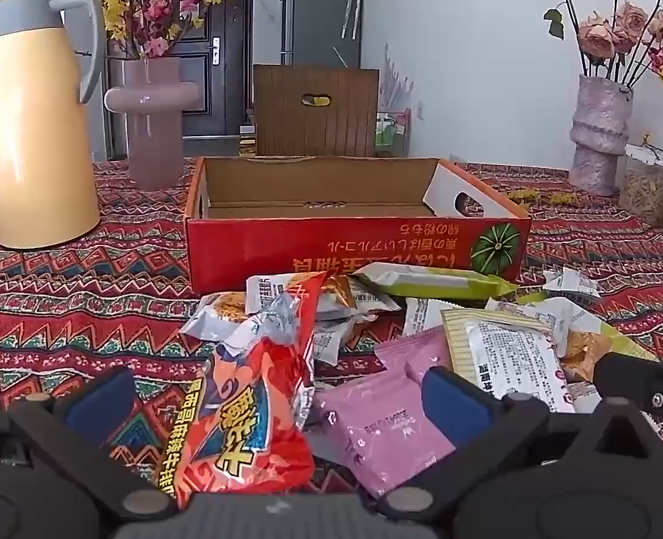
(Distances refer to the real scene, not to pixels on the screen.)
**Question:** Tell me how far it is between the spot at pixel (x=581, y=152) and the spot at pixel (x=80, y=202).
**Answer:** Roughly 90.2 centimetres

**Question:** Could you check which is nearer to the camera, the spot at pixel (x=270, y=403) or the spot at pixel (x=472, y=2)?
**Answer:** The spot at pixel (x=270, y=403)

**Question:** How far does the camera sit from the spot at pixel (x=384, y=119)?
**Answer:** Roughly 217.8 centimetres

